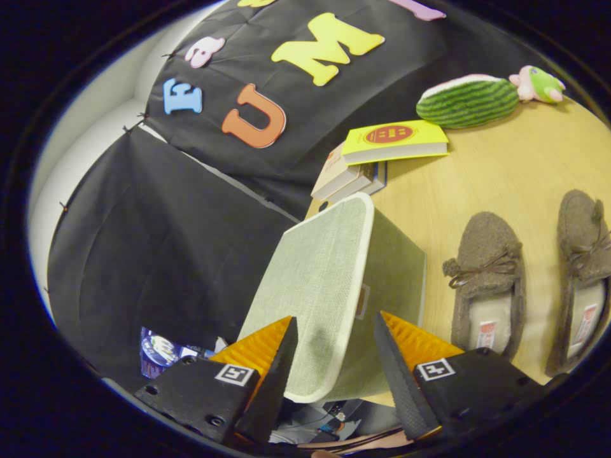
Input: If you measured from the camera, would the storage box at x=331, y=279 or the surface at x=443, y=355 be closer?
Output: Going with the surface at x=443, y=355.
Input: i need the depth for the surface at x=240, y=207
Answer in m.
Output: Roughly 1.120 m from the viewpoint.
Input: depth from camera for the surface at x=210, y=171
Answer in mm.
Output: Its depth is about 1157 mm.
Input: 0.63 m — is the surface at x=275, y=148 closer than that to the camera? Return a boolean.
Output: false
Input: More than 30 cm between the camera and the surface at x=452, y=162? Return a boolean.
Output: true
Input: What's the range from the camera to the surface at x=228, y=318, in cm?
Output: I'd estimate 96.0 cm.
